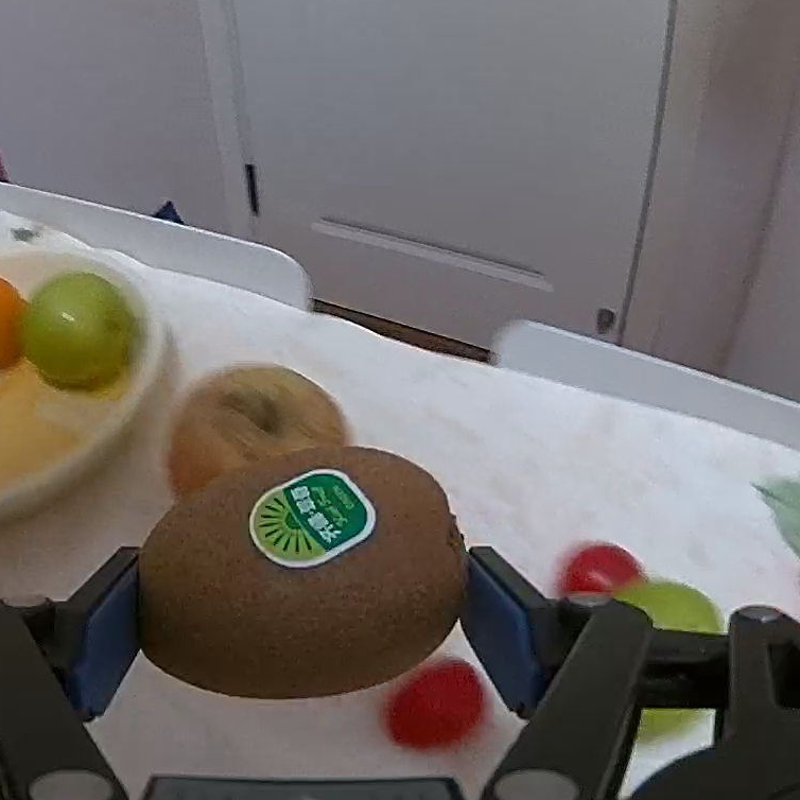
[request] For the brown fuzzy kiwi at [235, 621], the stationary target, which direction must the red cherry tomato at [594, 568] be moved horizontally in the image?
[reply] left
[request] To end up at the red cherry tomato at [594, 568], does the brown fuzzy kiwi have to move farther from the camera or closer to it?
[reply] farther
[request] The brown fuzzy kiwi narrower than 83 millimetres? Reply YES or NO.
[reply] YES
